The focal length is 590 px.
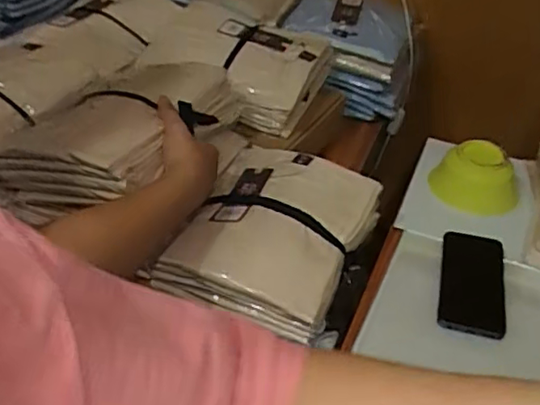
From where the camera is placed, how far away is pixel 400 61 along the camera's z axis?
1.07 meters

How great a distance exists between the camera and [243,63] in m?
0.87

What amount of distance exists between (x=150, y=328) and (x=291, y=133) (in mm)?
599

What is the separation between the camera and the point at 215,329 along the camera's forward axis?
1.123ft

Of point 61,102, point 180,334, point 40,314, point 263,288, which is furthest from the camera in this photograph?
point 61,102

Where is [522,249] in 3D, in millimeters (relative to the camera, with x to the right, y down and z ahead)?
(352, 65, 823)

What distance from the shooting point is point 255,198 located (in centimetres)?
74.8

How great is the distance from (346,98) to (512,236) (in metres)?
0.37

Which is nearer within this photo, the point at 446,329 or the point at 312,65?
the point at 446,329

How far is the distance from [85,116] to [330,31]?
1.560 ft

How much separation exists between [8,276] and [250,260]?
1.541ft

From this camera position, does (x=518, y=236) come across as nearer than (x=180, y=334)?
No

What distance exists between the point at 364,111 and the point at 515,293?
43.8 centimetres

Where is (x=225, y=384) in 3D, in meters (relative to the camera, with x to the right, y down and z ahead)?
(-0.024, 0.100, 0.327)

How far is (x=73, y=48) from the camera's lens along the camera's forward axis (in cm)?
95.0

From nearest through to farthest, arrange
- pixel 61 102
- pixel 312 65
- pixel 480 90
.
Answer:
pixel 61 102 < pixel 312 65 < pixel 480 90

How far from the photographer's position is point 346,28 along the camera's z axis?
102.4 centimetres

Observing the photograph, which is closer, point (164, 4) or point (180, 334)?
point (180, 334)

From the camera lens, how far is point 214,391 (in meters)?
0.32

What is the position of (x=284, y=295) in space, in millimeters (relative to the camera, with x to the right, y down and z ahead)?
(16, 103, 657)

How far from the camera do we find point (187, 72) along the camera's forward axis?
2.532 ft

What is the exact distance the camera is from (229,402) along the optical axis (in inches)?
12.78

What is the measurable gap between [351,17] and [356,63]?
0.501 feet
